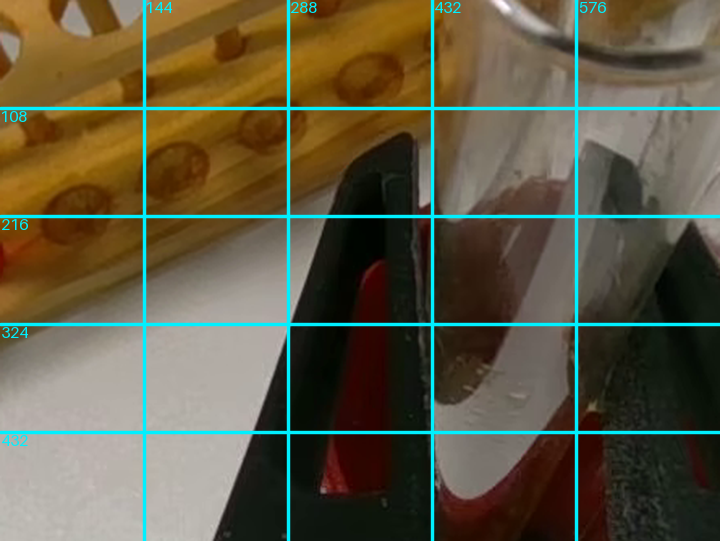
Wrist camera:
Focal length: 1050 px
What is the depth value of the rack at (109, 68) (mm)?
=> Roughly 216 millimetres from the viewpoint.
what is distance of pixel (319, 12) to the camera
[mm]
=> 305 millimetres or so.
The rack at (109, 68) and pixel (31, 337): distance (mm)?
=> My estimate is 97 millimetres.
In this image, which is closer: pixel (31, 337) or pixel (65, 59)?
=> Looks like pixel (65, 59).
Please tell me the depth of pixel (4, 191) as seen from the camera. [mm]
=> Somewhere near 288 millimetres.
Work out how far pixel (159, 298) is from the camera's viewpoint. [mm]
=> Somewhere near 286 millimetres.
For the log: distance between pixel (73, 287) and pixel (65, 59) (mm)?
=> Estimated: 81 millimetres.
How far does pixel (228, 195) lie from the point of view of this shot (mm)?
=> About 284 millimetres from the camera.
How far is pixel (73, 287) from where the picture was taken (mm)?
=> Around 278 millimetres.
